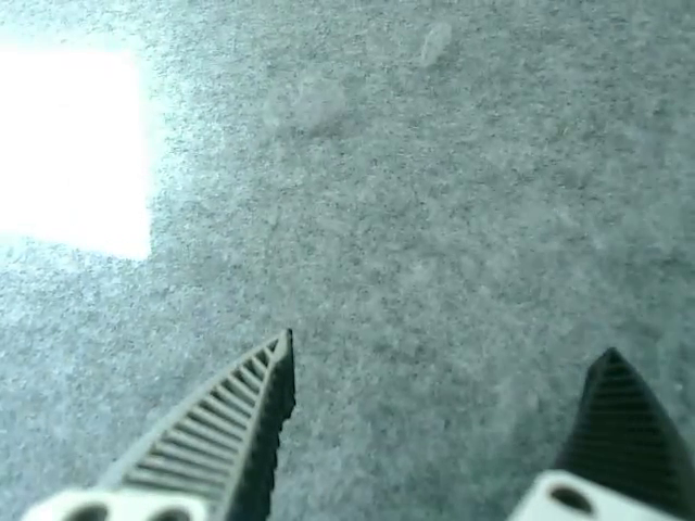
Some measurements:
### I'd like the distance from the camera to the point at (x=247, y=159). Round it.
It's about 24 cm away.

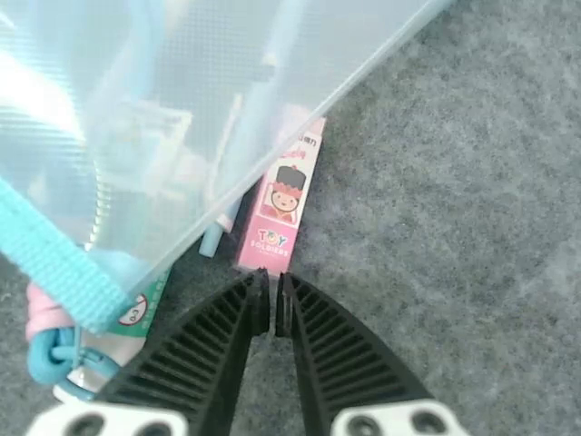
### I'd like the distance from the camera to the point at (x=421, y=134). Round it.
It's about 16 cm away.

